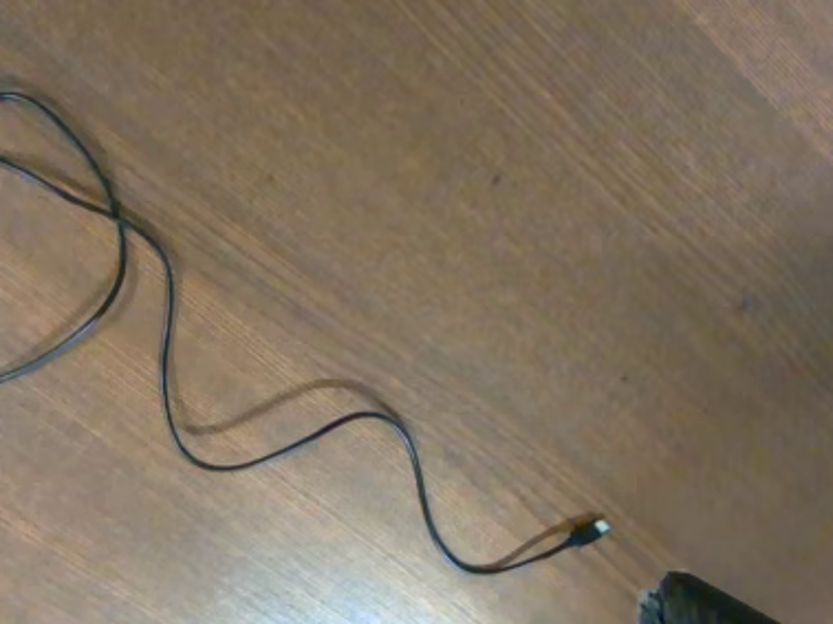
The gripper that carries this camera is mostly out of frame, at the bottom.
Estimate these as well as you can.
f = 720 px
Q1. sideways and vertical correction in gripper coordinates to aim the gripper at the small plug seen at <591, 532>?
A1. Right 6.4 inches / down 8.4 inches

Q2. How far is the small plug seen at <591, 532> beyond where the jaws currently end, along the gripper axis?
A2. About 10.5 inches

